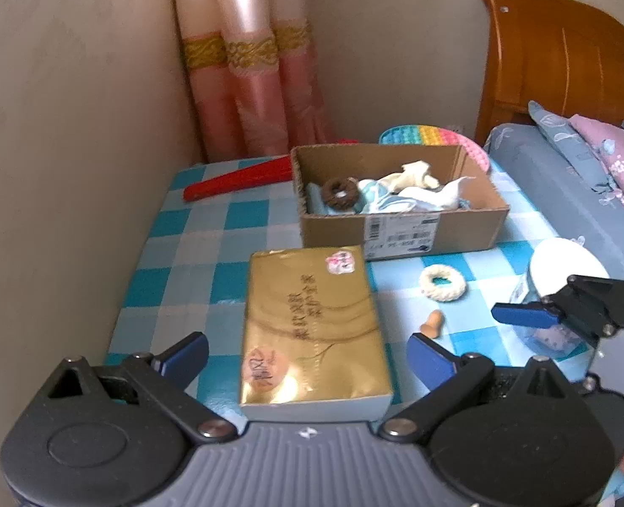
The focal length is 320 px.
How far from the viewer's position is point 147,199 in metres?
0.392

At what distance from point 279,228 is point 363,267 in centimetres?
16.2

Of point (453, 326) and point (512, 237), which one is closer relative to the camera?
point (453, 326)

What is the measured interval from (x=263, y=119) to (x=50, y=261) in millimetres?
430

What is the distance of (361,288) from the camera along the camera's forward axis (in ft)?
0.753

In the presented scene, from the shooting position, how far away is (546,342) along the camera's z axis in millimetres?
224

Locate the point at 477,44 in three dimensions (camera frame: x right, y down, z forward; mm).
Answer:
(642, -813, 892)

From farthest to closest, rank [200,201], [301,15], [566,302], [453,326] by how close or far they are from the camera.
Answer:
[301,15]
[200,201]
[453,326]
[566,302]

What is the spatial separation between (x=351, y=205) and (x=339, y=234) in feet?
0.161

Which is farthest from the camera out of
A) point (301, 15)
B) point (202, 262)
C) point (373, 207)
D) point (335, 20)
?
point (335, 20)

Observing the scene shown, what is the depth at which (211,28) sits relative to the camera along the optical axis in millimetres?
449

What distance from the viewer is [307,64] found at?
0.584m

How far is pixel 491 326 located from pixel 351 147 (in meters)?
0.263

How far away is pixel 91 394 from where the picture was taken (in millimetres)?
60

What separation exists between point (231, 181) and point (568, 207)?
82.7 centimetres

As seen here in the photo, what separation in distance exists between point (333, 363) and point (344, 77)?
1100mm

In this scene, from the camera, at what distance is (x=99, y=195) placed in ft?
0.912

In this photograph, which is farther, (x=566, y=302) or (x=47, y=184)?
(x=47, y=184)

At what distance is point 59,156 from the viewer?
20.7cm

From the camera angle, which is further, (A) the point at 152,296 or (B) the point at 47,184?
(A) the point at 152,296

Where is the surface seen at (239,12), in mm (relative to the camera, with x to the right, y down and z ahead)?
(-113, -384, 382)

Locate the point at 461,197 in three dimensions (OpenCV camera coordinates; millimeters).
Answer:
(205, -77, 394)

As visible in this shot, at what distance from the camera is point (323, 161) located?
1.267 ft
